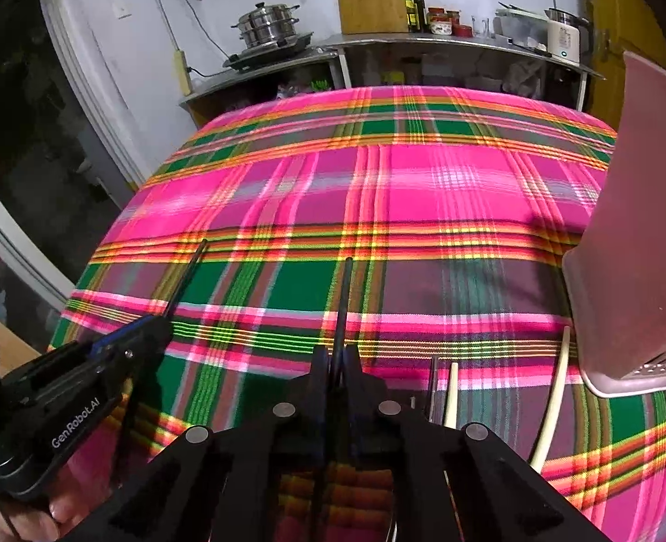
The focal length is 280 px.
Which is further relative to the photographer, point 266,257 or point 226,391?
point 266,257

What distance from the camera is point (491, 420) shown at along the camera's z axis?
0.320ft

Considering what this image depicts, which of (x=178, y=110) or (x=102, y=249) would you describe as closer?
(x=102, y=249)

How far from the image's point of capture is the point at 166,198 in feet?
0.927

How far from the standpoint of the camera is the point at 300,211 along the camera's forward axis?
20.5 centimetres

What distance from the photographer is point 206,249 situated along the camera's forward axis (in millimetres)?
207

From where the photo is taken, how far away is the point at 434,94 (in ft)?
1.088

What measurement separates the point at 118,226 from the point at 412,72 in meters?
1.362

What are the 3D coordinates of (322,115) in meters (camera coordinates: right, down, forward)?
(-0.013, -0.205, 0.330)

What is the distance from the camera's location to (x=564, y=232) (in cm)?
14.7

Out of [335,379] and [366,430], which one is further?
[335,379]

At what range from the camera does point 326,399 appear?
8.3 centimetres

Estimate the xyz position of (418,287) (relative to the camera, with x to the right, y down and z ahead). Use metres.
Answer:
(0.046, 0.009, 0.148)

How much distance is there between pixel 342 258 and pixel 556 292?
134mm

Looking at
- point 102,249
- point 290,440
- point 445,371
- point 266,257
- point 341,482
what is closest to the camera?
point 290,440

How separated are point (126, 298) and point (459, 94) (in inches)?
19.09

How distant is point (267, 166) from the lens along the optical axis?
10.41 inches

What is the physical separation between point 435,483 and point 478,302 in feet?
0.354

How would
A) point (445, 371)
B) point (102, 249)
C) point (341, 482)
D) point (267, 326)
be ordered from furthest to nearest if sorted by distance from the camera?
1. point (102, 249)
2. point (267, 326)
3. point (445, 371)
4. point (341, 482)

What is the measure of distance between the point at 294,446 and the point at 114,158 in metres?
1.417

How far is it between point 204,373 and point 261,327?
45mm

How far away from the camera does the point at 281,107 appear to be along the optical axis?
1.313ft

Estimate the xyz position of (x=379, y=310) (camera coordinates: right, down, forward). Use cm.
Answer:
(2.4, 2.1, 14.6)
